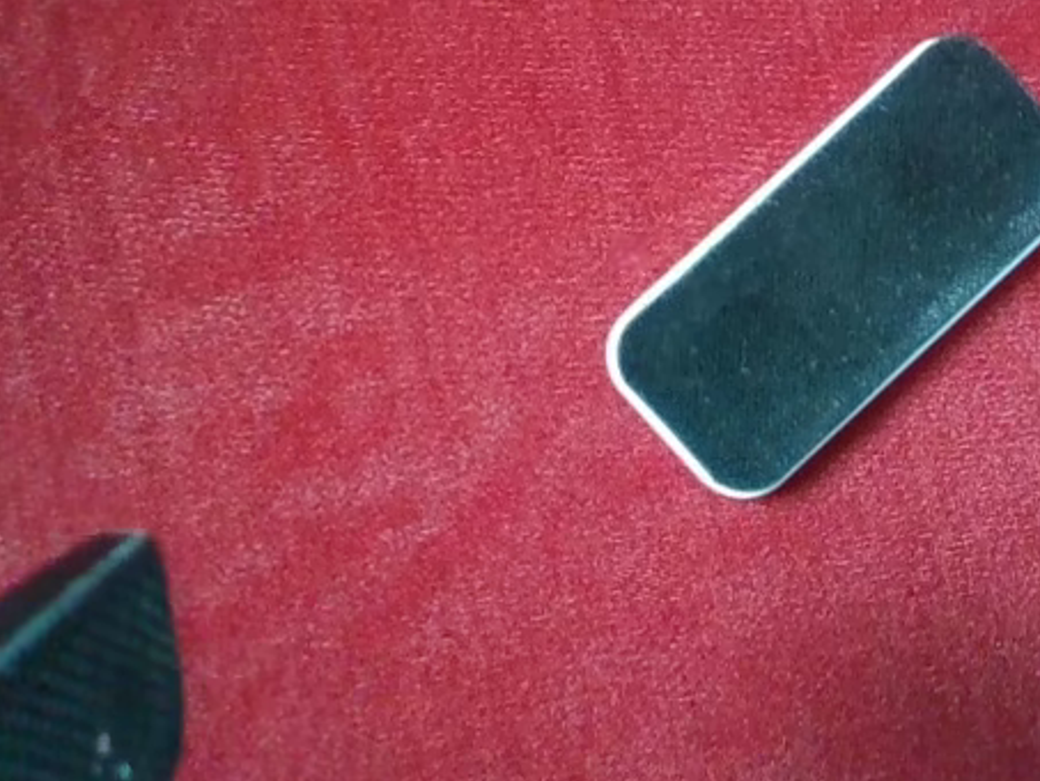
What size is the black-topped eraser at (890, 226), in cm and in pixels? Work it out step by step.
Physical size ≈ 12.4 cm
Edge pixels: (662, 435), (1030, 99)
Size in pixels = √((1030 - 662)² + (435 - 99)²) = 498 px
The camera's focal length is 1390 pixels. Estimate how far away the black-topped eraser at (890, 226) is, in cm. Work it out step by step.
Distance = focal length · physical size / size in pixels = 1390 · 12.4 / 498 = 34.6 cm
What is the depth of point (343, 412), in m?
0.37
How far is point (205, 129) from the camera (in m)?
0.37
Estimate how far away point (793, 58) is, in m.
0.38
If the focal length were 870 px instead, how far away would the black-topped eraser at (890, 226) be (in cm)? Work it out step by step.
Distance = focal length · physical size / size in pixels = 870 · 12.4 / 498 = 21.7 cm
